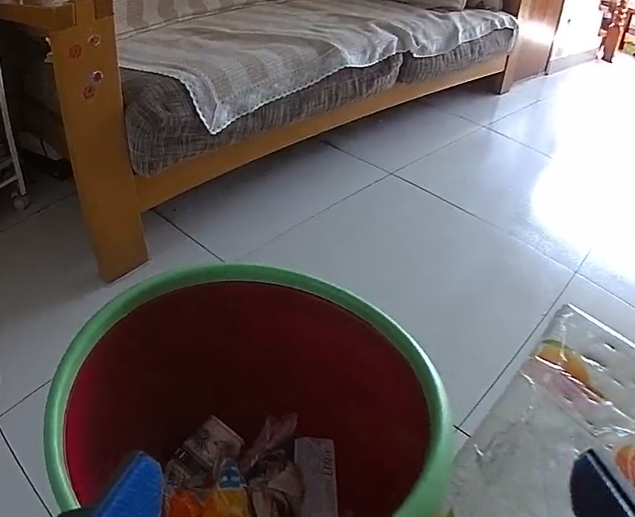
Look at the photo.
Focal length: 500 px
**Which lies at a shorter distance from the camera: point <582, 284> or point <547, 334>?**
Point <547, 334>

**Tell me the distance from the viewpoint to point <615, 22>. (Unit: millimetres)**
About 2997 mm

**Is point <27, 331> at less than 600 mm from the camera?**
No

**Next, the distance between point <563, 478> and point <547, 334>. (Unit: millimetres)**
About 133 mm

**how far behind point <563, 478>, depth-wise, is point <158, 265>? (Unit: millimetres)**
About 819 mm

